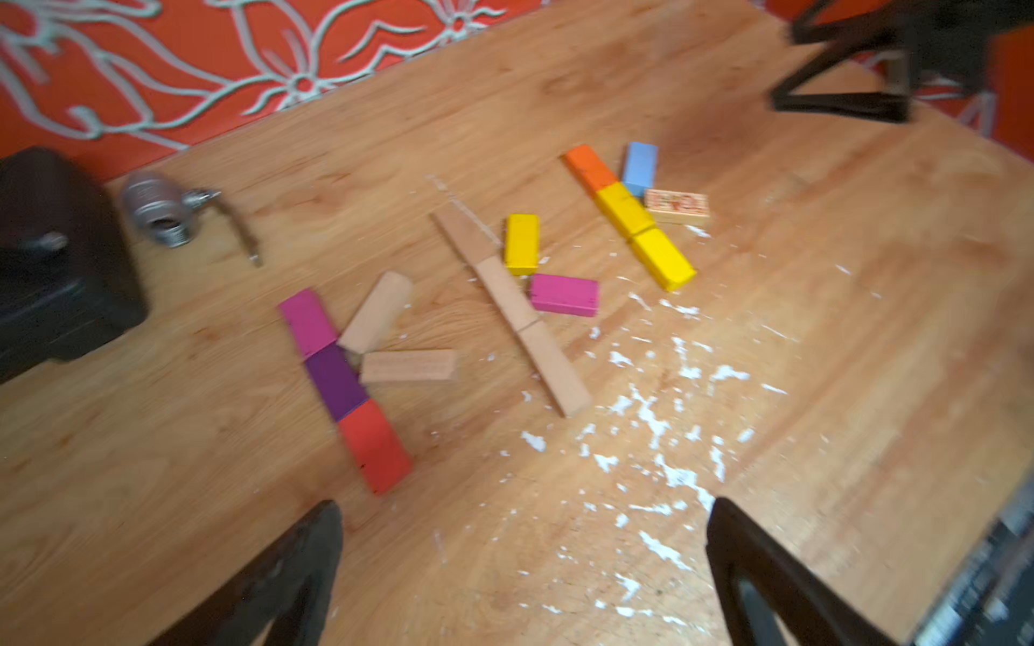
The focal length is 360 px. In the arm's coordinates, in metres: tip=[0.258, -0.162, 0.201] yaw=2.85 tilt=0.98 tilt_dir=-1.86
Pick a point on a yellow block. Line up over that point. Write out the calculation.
Yellow block: pixel (655, 250)
Going straight down, the gripper lands at: (525, 522)
Error right in the picture ≈ 0.124 m
Error up in the picture ≈ 0.213 m
Picture right, in the arm's axes = (cos(yaw), sin(yaw)) = (cos(2.85), sin(2.85)) = (-0.958, 0.287)
Picture up, in the arm's axes = (-sin(yaw), cos(yaw)) = (-0.287, -0.958)
Move = error right × picture right + error up × picture up = 0.124 × (-0.958, 0.287) + 0.213 × (-0.287, -0.958) = (-0.180, -0.168) m
Goal = tip + move = (0.258, -0.162) + (-0.180, -0.168) = (0.078, -0.330) m
Length of the move = √((-0.180)² + (-0.168)²) = 0.246 m
Lined up to begin with (within 0.02 m)? 0.246 ≥ 0.02, so no
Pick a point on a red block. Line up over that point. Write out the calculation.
Red block: pixel (375, 445)
Going straight down, the gripper lands at: (525, 522)
Error right in the picture ≈ -0.111 m
Error up in the picture ≈ 0.047 m
Picture right, in the arm's axes = (cos(yaw), sin(yaw)) = (cos(2.85), sin(2.85)) = (-0.958, 0.287)
Picture up, in the arm's axes = (-sin(yaw), cos(yaw)) = (-0.287, -0.958)
Move = error right × picture right + error up × picture up = -0.111 × (-0.958, 0.287) + 0.047 × (-0.287, -0.958) = (0.093, -0.077) m
Goal = tip + move = (0.258, -0.162) + (0.093, -0.077) = (0.351, -0.239) m
Length of the move = √(0.093² + (-0.077)²) = 0.121 m
Lined up to begin with (within 0.02 m)? 0.121 ≥ 0.02, so no
